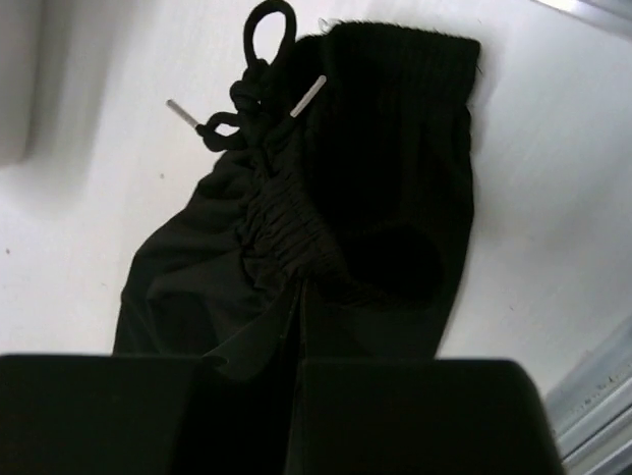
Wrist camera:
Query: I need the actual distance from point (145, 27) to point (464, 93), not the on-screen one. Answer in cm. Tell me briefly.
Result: Around 21.9 centimetres, point to point.
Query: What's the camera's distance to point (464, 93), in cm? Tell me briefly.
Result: Depth: 19.8 centimetres.
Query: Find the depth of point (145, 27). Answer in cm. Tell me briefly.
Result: Roughly 27.4 centimetres.
